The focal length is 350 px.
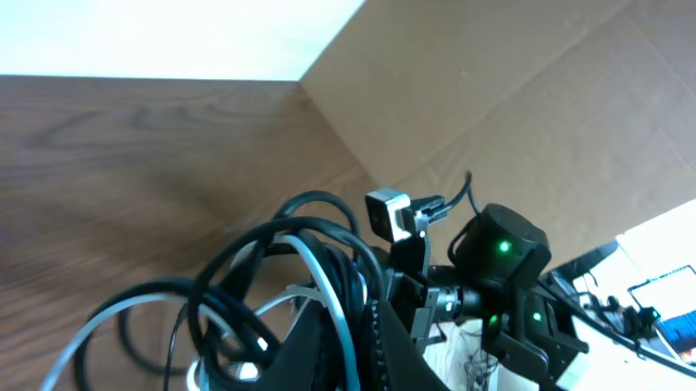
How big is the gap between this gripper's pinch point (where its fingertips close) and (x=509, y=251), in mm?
258

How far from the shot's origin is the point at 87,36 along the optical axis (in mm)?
471

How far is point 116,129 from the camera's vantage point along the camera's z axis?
51.3 cm

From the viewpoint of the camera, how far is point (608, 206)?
79.4 cm

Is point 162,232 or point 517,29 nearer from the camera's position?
point 162,232

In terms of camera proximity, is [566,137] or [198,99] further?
[566,137]

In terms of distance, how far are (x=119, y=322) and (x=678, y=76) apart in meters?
1.01

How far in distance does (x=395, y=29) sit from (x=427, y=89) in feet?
0.55

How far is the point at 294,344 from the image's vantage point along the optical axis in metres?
0.07

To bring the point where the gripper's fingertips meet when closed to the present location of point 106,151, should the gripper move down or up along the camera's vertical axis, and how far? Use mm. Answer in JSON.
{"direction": "up", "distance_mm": 95}

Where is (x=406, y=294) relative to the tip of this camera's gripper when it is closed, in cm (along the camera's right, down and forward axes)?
(4.8, 5.0, 20.4)

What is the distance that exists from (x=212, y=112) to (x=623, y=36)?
2.729 ft

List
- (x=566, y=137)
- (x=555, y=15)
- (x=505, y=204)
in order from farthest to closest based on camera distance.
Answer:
1. (x=505, y=204)
2. (x=566, y=137)
3. (x=555, y=15)

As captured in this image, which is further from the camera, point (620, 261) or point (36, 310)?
point (620, 261)

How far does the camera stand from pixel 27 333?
1.063 feet

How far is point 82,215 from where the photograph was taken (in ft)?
1.36

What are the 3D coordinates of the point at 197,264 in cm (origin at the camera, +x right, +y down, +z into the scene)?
(-21.1, 9.4, 48.4)

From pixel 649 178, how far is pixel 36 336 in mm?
1038

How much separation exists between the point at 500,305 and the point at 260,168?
1.662 feet

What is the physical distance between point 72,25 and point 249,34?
1.031 feet

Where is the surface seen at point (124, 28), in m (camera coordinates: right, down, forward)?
(-0.323, -0.239, 0.499)

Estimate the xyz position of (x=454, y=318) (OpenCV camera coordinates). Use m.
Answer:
(0.099, 0.118, 0.337)

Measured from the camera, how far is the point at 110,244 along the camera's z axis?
41.8 cm

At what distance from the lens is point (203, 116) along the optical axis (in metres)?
0.66

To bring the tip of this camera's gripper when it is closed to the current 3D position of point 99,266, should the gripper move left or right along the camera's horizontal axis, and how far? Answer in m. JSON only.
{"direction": "left", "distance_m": 0.284}

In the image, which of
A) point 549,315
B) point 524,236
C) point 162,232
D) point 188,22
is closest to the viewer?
point 524,236

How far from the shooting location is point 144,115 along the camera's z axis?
563mm
